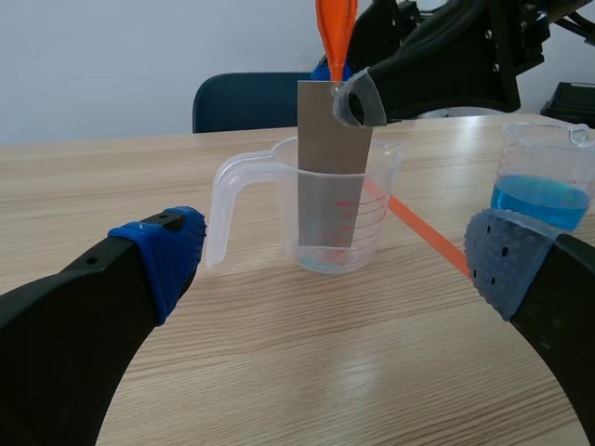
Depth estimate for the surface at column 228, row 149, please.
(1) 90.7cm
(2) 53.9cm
2
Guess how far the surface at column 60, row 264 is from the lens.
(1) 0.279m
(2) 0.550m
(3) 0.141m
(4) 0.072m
1
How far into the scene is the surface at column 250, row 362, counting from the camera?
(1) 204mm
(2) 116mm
1
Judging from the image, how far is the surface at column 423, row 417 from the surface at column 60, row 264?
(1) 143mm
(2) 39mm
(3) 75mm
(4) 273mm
4
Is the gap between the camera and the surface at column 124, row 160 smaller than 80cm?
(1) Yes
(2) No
1
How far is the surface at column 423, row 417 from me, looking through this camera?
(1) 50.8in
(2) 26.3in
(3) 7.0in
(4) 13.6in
3
